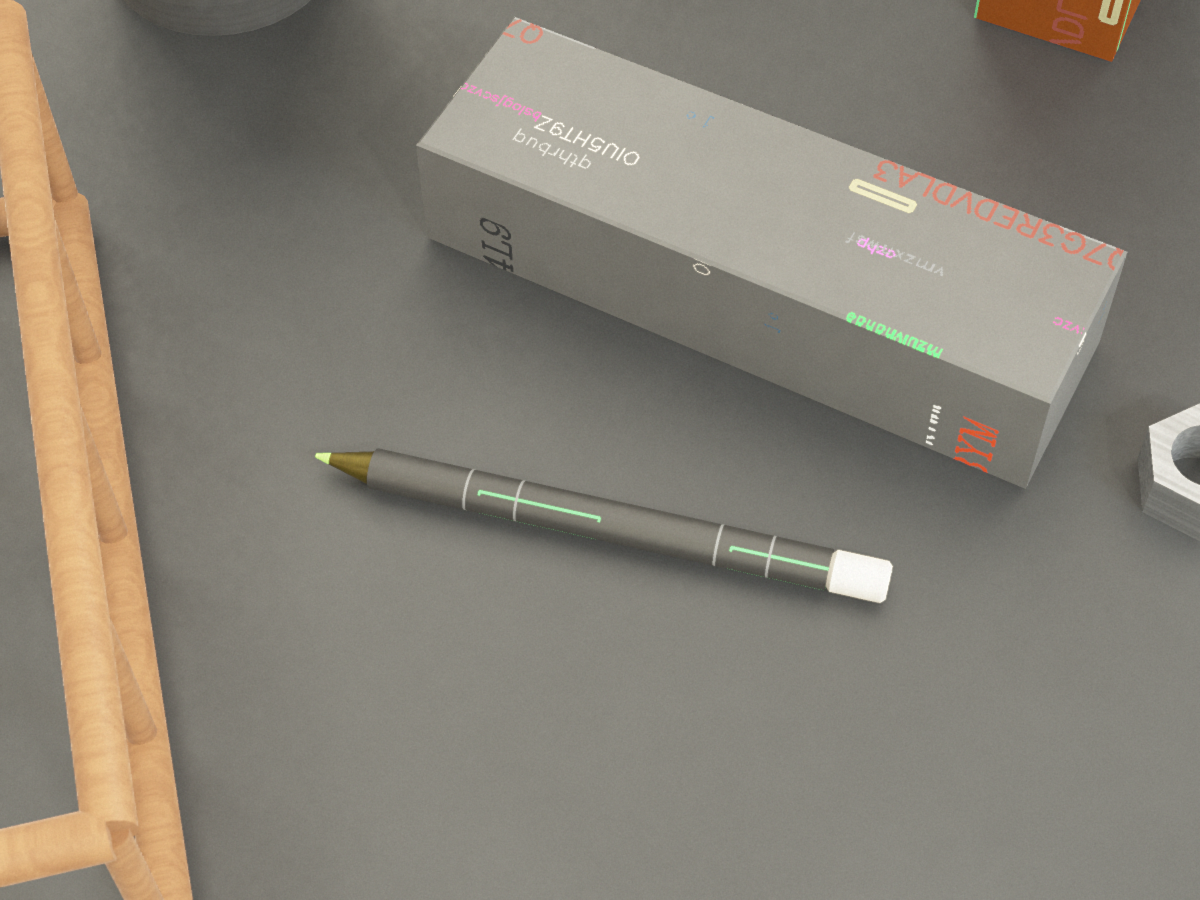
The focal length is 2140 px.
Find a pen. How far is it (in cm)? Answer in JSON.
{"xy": [618, 522], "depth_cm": 48.1}
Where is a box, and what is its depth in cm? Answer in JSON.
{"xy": [770, 247], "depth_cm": 48.9}
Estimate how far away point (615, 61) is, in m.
0.521
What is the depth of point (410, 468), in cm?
48.9
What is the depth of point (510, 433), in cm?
50.5
